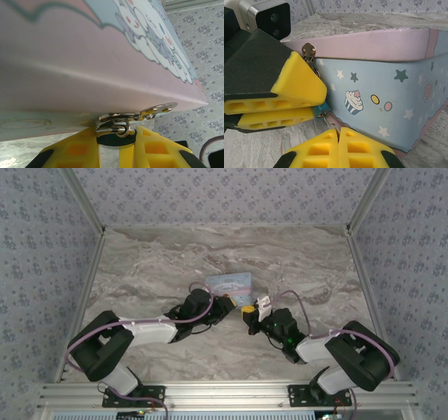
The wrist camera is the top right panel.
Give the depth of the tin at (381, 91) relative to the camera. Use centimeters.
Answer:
8.1 cm.
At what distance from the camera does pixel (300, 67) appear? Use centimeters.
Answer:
Pixel (300, 67) sits about 8.9 cm away.
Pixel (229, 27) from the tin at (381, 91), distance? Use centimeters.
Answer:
Around 10.9 cm.
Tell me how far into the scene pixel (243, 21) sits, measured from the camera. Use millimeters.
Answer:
Roughly 115 mm.
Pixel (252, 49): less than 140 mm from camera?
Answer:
yep
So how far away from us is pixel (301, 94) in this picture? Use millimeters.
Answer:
About 86 mm.
